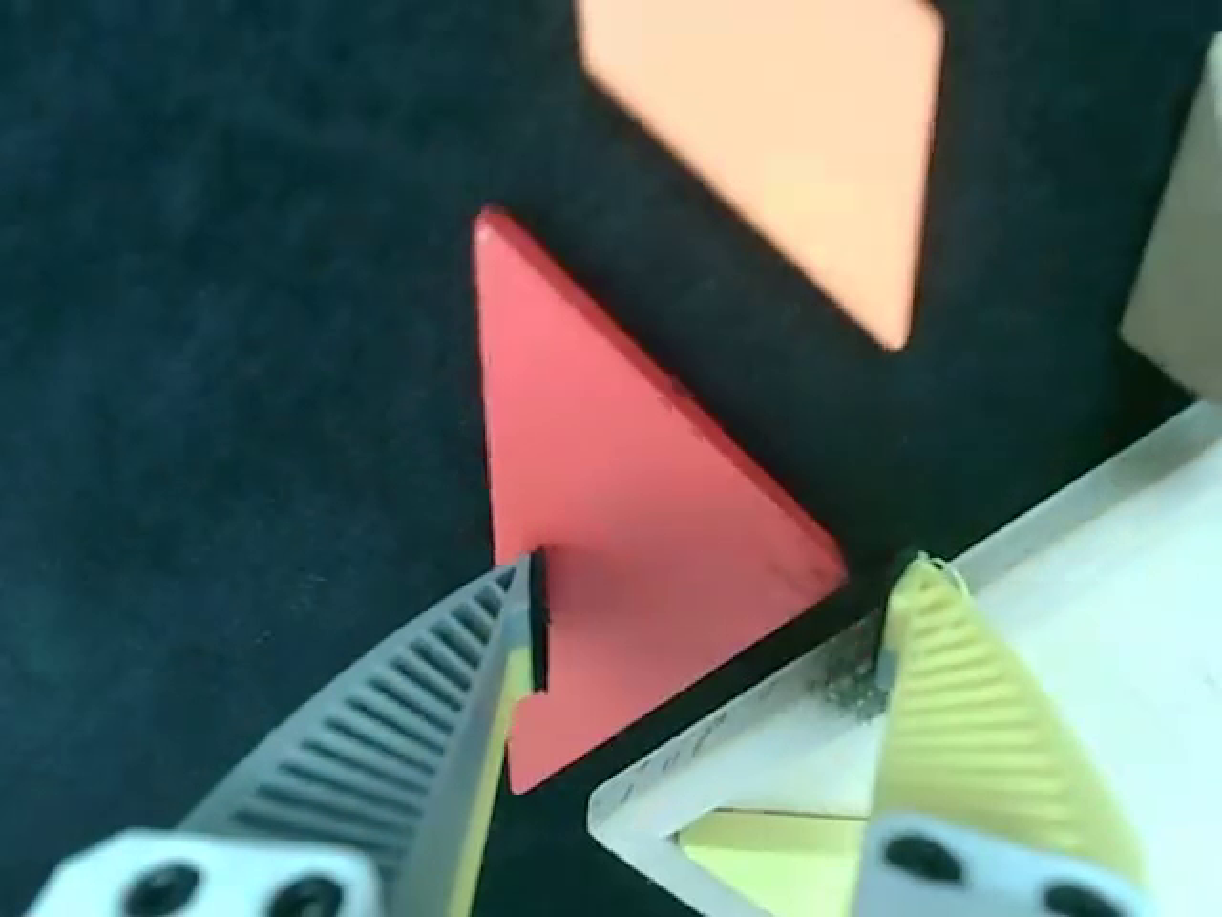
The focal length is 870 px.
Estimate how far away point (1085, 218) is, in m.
0.101
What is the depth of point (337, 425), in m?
0.120
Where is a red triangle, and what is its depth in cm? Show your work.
Pixel: (611, 497)
Opposite edges: (490, 502), (774, 482)
Size in the image = √((774 - 490)² + (502 - 482)²) = 285 px
Actual size ≈ 3.9 cm
Distance = focal length · actual size / size in the image = 870 · 3.9 / 285 = 11.9 cm
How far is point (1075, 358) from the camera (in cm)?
10.9
